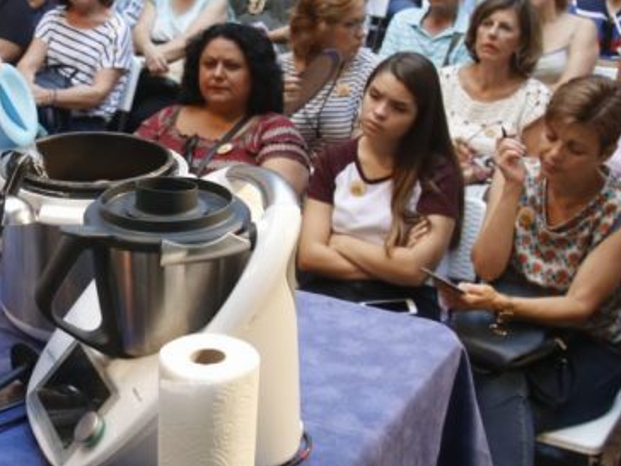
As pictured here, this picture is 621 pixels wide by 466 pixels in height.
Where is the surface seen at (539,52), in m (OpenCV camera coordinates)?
(0.80, -0.64, 4.71)

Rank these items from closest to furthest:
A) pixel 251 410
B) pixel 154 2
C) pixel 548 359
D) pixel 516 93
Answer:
pixel 251 410 → pixel 548 359 → pixel 516 93 → pixel 154 2

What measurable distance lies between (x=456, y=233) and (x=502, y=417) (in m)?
0.59

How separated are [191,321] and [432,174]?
190 centimetres

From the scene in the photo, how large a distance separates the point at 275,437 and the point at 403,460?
0.36 m

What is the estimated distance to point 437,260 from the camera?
11.6 feet

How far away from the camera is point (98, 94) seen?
16.4 ft

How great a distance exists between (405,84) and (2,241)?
5.24ft

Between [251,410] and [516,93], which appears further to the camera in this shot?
[516,93]

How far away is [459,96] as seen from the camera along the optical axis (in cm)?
475

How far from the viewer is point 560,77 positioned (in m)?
5.40

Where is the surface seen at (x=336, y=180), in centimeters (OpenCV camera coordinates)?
(7, -15, 368)

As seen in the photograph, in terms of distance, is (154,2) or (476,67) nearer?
(476,67)

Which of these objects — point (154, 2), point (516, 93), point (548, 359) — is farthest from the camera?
point (154, 2)

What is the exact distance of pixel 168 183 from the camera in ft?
5.88

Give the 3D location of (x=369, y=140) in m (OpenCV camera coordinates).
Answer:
(0.16, -0.26, 3.63)

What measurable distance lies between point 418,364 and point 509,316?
3.81 feet

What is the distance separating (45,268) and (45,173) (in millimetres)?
281

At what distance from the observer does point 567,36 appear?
18.1 feet

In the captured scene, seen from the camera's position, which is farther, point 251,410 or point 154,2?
point 154,2

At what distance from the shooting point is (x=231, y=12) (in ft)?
21.3

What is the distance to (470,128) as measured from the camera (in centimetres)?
464

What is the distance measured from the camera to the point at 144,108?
17.8 feet
